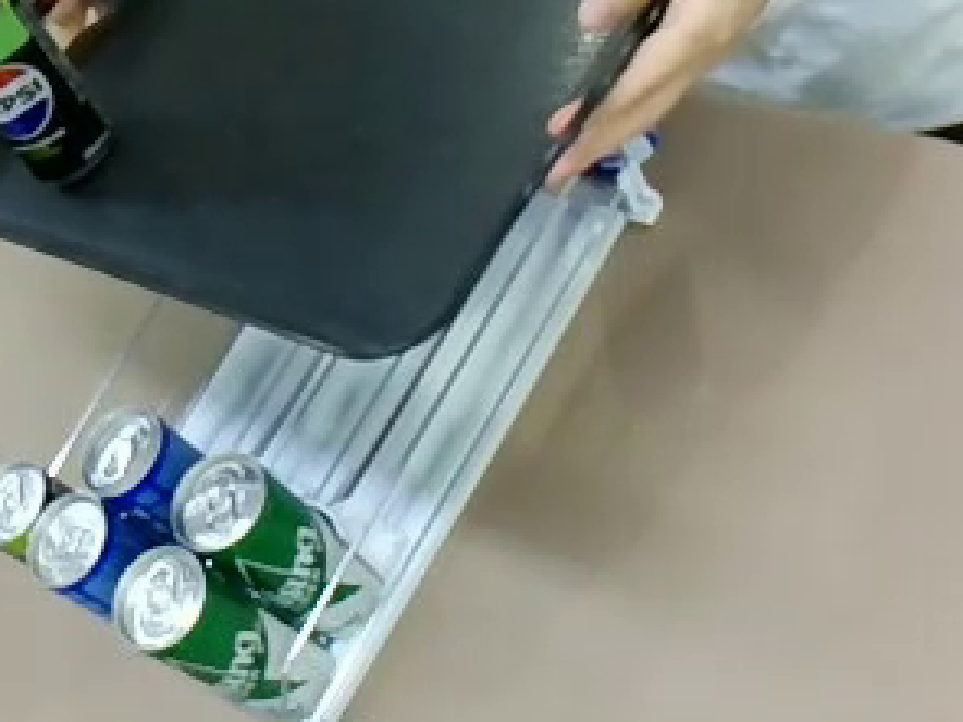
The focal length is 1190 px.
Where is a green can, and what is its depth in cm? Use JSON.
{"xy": [177, 612], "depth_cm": 54.0}
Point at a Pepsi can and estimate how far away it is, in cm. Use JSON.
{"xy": [34, 99], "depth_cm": 56.1}
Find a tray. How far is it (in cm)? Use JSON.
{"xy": [331, 60], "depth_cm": 58.7}
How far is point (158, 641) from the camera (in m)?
0.54
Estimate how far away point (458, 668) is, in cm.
62.1
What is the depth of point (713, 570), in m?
0.58
